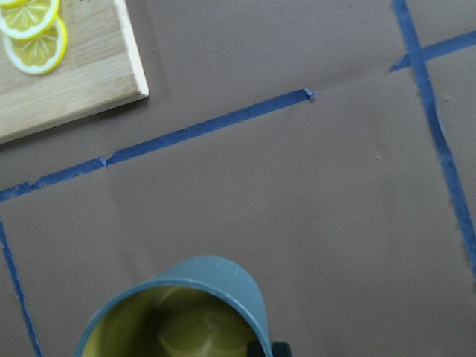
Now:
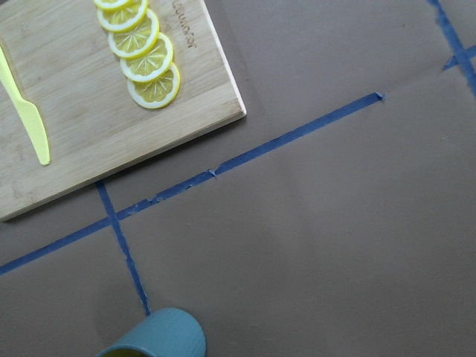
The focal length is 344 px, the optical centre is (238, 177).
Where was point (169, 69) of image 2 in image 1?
[52, 26]
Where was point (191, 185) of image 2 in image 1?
[79, 173]
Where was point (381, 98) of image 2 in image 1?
[310, 97]
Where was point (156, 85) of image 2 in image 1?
[37, 44]
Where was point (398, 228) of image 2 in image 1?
[307, 255]
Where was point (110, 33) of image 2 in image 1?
out of view
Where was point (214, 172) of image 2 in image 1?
[106, 161]
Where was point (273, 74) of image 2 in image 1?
[185, 48]
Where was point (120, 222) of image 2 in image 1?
out of view
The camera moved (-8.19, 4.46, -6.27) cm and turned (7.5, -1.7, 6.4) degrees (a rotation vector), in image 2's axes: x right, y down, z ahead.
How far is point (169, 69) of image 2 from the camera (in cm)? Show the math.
Match in image 1: (52, 26)
Lens distortion: small
Corrected for the turn = (52, 26) rotated by (-7.5, 1.7, -6.4) degrees = (60, 98)
Parallax in x = 60 - 169 = -109 px
Pixels from centre = 60 - 238 = -178 px
Depth = (focal length * move right - pixels from centre * move ahead) / parallax = (344 * (-8.19) - (-178) * (-6.27)) / (-109) = (-2817.36 - 1116.06) / (-109) = -3933.42 / (-109) = 36.1 cm
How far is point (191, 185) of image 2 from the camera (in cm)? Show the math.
Match in image 1: (79, 173)
Lens distortion: small
Corrected for the turn = (79, 173) rotated by (-7.5, 1.7, -6.4) degrees = (93, 235)
Parallax in x = 93 - 191 = -98 px
Pixels from centre = 93 - 238 = -145 px
Depth = (focal length * move right - pixels from centre * move ahead) / parallax = (344 * (-8.19) - (-145) * (-6.27)) / (-98) = (-2817.36 - 909.15) / (-98) = -3726.51 / (-98) = 38.0 cm
